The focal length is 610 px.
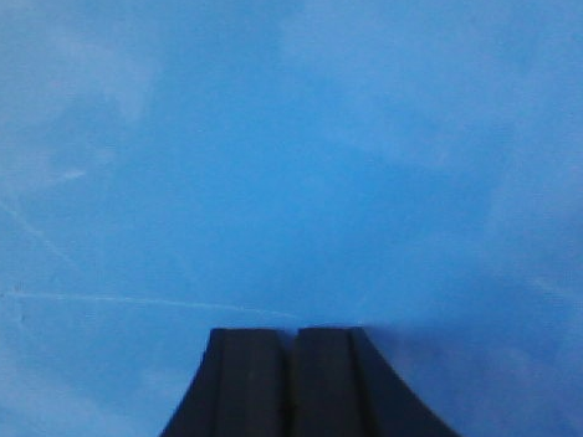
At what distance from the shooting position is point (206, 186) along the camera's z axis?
0.111 m

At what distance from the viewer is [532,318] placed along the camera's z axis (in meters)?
0.116

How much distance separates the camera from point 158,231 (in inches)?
4.47

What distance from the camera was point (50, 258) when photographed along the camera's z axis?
0.116 m

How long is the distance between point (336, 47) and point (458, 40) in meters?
0.020

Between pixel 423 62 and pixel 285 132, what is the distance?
2.6 cm

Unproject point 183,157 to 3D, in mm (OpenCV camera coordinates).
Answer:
(-19, -11, 110)

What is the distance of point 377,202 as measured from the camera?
111 mm

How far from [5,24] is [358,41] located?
0.061 metres

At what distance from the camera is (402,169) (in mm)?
109

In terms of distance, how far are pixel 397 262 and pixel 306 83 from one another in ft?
0.120

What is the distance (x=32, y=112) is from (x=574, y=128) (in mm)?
95

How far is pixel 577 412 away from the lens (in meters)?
0.121

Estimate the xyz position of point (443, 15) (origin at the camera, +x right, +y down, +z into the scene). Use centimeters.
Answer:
(2.5, -3.4, 10.3)

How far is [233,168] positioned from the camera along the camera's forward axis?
0.110m

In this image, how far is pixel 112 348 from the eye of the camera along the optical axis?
4.70 inches

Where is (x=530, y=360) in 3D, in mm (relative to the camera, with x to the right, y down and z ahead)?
(45, 27, 118)

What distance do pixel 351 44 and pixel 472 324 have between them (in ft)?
0.186
